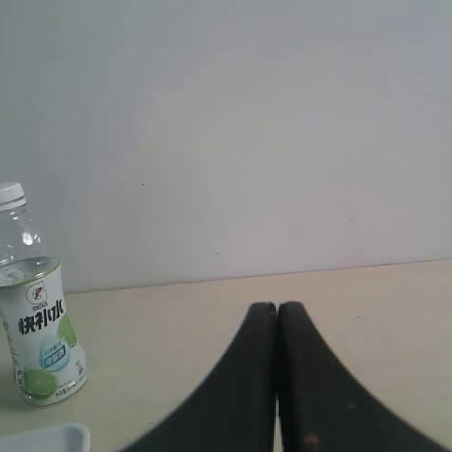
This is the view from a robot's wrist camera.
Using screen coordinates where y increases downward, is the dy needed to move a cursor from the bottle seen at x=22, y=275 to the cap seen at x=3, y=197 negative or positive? negative
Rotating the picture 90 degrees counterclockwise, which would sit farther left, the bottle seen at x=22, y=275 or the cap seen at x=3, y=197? the cap
